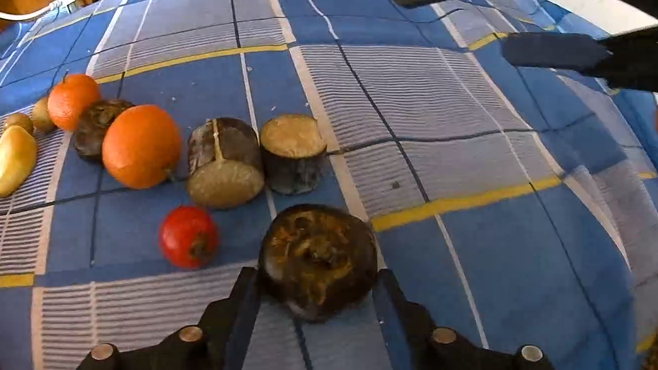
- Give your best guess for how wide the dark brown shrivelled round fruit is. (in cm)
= 4.6
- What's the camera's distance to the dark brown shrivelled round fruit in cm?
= 10.8
